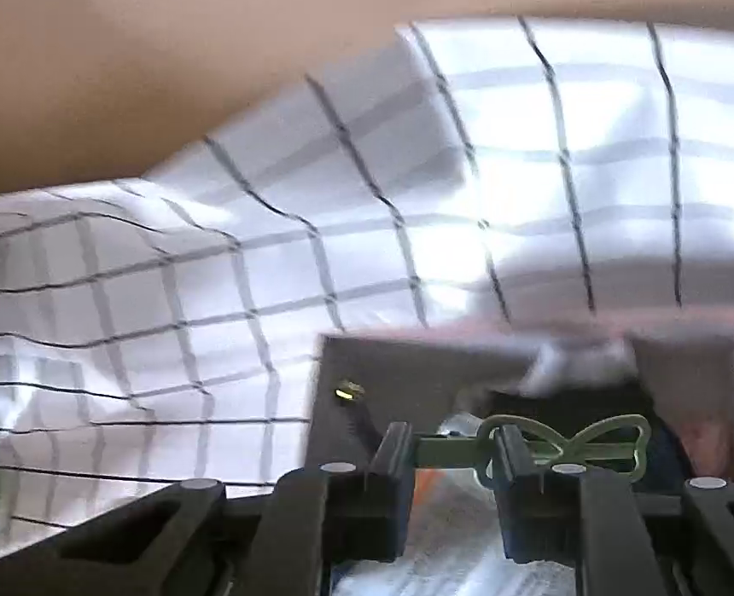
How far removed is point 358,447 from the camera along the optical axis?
0.28 m

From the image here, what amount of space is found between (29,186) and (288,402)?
0.20m

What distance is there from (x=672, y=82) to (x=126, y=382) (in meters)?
0.33

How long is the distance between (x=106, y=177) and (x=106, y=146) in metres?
0.03

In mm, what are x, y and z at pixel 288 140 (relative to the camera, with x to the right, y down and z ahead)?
(-33, -63, 251)

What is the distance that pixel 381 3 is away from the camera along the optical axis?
219 mm

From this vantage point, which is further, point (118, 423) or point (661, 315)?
point (118, 423)

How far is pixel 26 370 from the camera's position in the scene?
0.42m

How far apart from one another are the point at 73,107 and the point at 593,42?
0.776 feet

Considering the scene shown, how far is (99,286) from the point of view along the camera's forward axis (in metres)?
0.35

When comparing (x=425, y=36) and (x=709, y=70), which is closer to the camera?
(x=709, y=70)

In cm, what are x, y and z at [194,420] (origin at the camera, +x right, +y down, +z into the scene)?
(-10.7, 7.5, 37.9)

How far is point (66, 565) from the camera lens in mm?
64

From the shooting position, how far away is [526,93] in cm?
23.3

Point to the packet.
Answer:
(468,558)

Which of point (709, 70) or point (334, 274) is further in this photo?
point (334, 274)

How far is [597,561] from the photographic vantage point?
2.57 inches

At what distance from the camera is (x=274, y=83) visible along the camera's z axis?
260 mm
